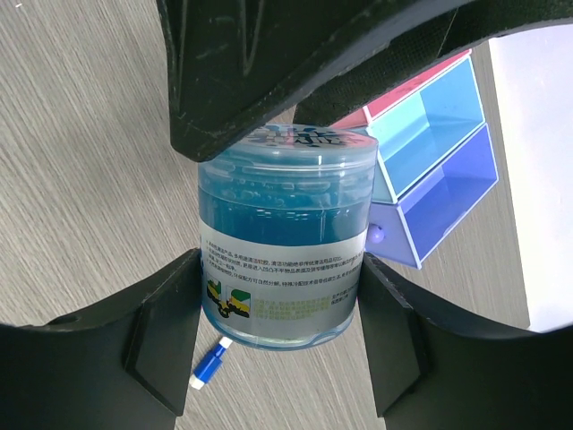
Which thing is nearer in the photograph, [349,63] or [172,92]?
[349,63]

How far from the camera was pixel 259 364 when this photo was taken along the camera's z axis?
0.343m

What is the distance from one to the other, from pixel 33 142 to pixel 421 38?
245 mm

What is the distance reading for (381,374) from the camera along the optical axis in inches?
4.24

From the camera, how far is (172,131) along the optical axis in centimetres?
10.0

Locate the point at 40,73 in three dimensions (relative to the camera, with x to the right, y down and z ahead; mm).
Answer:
(-165, -94, 232)

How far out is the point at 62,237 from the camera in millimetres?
247

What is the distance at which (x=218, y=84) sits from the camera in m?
0.083

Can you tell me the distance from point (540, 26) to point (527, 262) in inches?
24.40

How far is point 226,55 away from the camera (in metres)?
0.078

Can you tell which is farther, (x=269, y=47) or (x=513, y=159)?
(x=513, y=159)

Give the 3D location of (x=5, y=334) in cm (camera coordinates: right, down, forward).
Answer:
(-3.5, 1.5, 4.3)

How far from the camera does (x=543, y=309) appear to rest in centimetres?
62.8

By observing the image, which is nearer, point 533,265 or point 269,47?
point 269,47

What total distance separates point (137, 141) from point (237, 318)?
0.200 metres

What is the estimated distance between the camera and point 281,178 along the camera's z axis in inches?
3.91

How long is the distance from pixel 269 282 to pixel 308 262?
0.014m

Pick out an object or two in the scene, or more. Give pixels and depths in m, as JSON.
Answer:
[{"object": "round blue jar", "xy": [285, 242], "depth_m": 0.105}]
